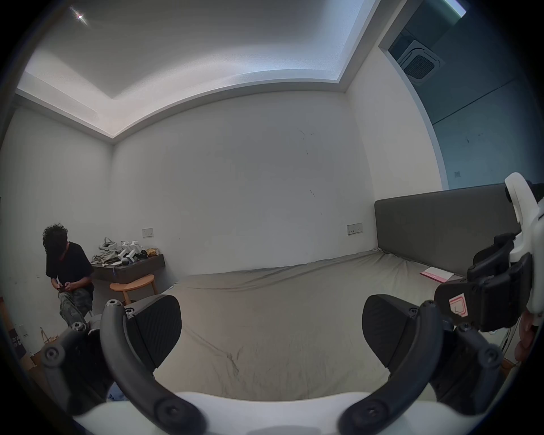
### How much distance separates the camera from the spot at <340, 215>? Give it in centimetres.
approx. 146.5 cm

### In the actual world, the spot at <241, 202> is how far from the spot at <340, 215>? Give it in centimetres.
approx. 94.4 cm

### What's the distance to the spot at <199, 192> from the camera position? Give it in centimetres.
approx. 146.4 cm

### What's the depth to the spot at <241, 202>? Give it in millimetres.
approx. 1464 mm

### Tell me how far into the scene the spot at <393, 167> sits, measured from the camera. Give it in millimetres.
approx. 1096 mm

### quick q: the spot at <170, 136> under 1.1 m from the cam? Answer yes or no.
no

